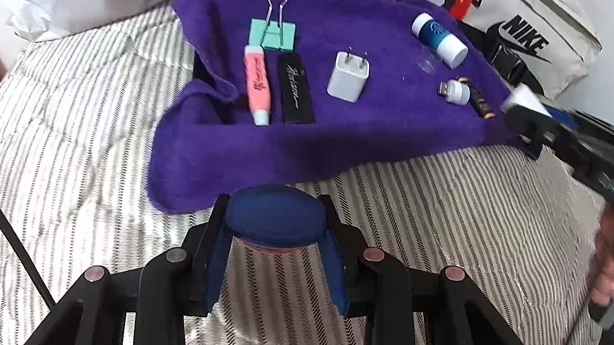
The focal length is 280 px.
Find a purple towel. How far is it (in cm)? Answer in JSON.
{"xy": [209, 149], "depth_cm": 14.7}
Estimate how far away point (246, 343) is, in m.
0.112
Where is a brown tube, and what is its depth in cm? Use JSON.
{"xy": [480, 104], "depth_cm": 24.0}
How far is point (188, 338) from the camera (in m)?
0.109
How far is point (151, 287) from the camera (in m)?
0.061
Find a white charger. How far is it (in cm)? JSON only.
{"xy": [349, 76], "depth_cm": 20.6}
